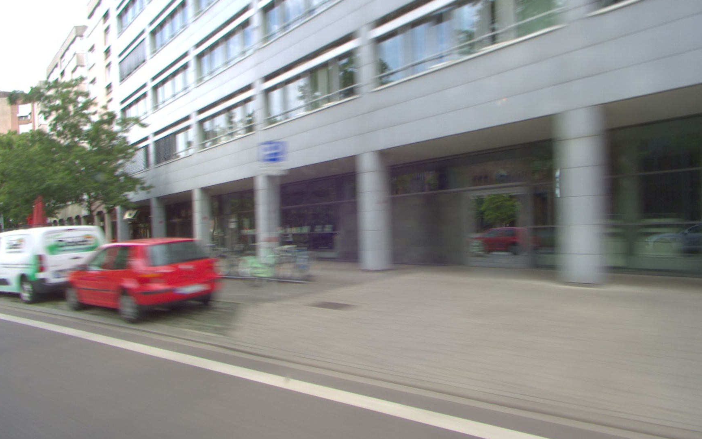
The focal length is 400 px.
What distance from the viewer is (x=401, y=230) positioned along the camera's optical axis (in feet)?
49.2

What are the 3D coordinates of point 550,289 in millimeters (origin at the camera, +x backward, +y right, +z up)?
(-8566, 4284, -1438)

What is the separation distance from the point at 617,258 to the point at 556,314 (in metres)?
6.90

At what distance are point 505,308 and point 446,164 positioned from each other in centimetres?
934

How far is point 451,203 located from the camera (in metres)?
13.6

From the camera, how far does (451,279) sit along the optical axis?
10.4 m

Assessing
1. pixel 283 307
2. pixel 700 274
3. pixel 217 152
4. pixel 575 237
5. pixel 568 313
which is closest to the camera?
pixel 568 313

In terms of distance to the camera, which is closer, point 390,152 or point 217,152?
point 390,152

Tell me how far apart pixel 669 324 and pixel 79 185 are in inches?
880

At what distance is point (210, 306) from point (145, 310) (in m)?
1.34

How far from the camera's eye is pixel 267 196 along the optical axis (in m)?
16.8

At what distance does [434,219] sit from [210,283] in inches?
339

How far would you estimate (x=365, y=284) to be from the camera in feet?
32.8

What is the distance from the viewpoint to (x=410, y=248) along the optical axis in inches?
579

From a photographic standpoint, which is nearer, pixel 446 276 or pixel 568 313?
pixel 568 313

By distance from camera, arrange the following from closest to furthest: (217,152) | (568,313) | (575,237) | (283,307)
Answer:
(568,313), (283,307), (575,237), (217,152)

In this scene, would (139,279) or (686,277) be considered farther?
(686,277)

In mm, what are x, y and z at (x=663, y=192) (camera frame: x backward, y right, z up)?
(-15170, 11727, 987)

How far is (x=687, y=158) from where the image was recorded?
14.7 metres

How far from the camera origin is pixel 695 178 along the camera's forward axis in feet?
47.6

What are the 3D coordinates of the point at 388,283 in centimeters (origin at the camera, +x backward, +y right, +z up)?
(-998, 93, -155)

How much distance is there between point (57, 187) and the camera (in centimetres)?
1820

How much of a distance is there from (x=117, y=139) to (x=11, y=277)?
42.1ft
